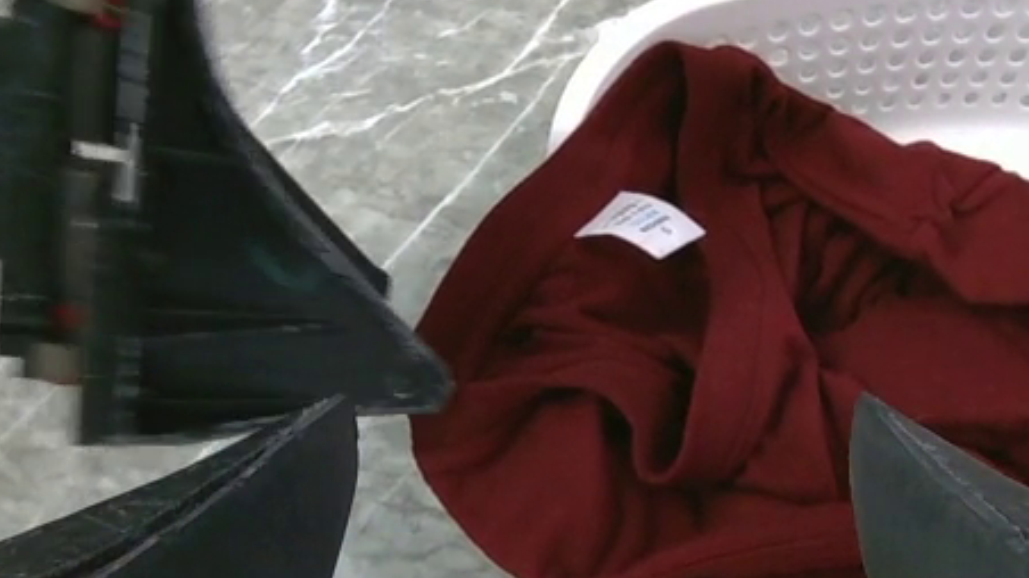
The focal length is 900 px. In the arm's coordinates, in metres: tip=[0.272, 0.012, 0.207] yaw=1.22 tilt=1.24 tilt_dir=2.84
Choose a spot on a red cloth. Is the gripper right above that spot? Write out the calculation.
Red cloth: pixel (640, 440)
Going straight down, the gripper lands at: (663, 515)
Gap right in the image ≈ -0.005 m
Gap up in the image ≈ 0.019 m
Image right, in the arm's axes = (cos(yaw), sin(yaw)) = (cos(1.22), sin(1.22)) = (0.344, 0.939)
Image up, in the arm's axes = (-sin(yaw), cos(yaw)) = (-0.939, 0.344)
Move = gap right × image right + gap up × image up = -0.005 × (0.344, 0.939) + 0.019 × (-0.939, 0.344) = (-0.020, 0.002) m
New position = tip + move = (0.272, 0.012) + (-0.020, 0.002) = (0.252, 0.014) m
Distance to move = √((-0.020)² + 0.002²) = 0.02010 m
Lined up (within 0.02 m)? 0.02010 ≥ 0.02, so no
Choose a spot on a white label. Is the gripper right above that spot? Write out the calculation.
White label: pixel (645, 221)
Going straight down, the gripper lands at: (663, 515)
Gap right in the image ≈ -0.005 m
Gap up in the image ≈ 0.089 m
Image right, in the arm's axes = (cos(yaw), sin(yaw)) = (cos(1.22), sin(1.22)) = (0.344, 0.939)
Image up, in the arm's axes = (-sin(yaw), cos(yaw)) = (-0.939, 0.344)
Move = gap right × image right + gap up × image up = -0.005 × (0.344, 0.939) + 0.089 × (-0.939, 0.344) = (-0.085, 0.026) m
New position = tip + move = (0.272, 0.012) + (-0.085, 0.026) = (0.187, 0.038) m
Distance to move = √((-0.085)² + 0.026²) = 0.089 m
Lined up (within 0.02 m)? 0.089 ≥ 0.02, so no
